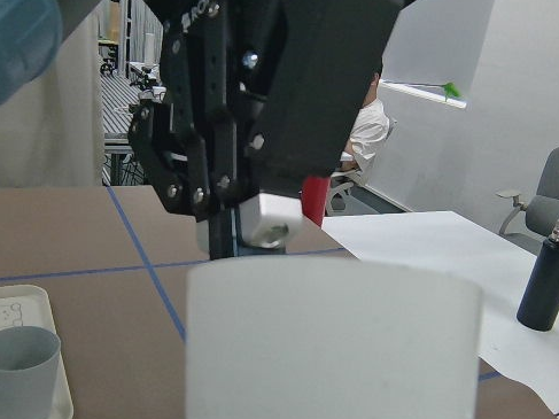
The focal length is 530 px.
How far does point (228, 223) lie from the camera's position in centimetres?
20.2

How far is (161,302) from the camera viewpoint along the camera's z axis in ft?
2.610

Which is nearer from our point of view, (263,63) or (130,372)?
(263,63)

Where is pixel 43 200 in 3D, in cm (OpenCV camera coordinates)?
(-48.9, -1.9, 109.2)

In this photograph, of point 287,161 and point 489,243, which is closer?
point 287,161

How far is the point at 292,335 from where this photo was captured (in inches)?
4.52

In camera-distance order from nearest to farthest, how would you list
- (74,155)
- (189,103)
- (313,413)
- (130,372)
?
(313,413), (189,103), (130,372), (74,155)

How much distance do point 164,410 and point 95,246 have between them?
42.8cm

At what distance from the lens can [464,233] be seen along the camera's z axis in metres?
1.555

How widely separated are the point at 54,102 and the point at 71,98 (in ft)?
0.185

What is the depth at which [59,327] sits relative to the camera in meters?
0.700

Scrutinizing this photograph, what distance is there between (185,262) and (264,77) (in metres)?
0.752

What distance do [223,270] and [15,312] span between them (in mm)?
697

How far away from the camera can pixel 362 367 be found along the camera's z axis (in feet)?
0.369

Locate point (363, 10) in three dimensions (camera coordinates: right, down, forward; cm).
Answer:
(2.8, -6.6, 17.7)

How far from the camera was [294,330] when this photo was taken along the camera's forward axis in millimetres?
115

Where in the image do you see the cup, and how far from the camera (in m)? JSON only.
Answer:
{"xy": [328, 372], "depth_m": 0.112}

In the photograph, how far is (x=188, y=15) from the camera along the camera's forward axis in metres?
0.240
